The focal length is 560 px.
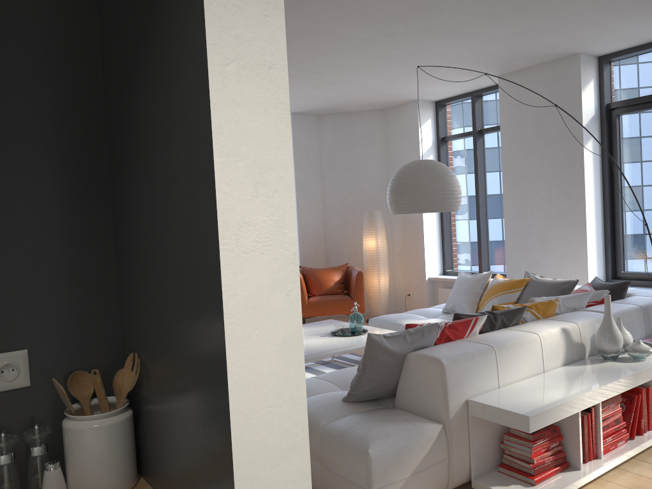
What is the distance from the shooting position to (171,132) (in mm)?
1040

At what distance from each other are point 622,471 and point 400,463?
136 cm

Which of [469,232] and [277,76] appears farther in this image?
[469,232]

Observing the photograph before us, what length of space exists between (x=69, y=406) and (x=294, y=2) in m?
3.47

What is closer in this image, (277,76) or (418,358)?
(277,76)

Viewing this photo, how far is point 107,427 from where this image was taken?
1.23 m

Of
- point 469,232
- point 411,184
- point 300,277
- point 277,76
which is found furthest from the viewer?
point 469,232

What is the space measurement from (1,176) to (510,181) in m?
5.98

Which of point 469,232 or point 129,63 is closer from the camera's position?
point 129,63

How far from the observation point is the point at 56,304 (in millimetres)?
1318

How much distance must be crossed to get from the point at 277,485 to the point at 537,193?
5.85 metres

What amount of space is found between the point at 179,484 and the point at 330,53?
473 cm

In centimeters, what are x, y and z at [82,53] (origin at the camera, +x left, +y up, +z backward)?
(58, 46, -135)

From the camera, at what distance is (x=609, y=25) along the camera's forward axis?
491 centimetres

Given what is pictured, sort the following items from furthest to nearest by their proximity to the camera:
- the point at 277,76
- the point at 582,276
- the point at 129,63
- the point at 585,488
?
the point at 582,276 > the point at 585,488 > the point at 129,63 > the point at 277,76

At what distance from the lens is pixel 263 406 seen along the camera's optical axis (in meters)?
0.96

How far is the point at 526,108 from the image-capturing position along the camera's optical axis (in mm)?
6245

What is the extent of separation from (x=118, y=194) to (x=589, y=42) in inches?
211

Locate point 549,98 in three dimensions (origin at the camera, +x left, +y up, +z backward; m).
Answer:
(-2.38, 1.56, -6.01)

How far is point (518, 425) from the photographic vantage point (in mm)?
2634

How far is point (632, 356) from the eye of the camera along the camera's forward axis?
3.42m

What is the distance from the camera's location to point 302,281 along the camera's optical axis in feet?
23.2

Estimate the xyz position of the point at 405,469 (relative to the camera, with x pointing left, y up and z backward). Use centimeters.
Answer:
(-37, -105, -262)
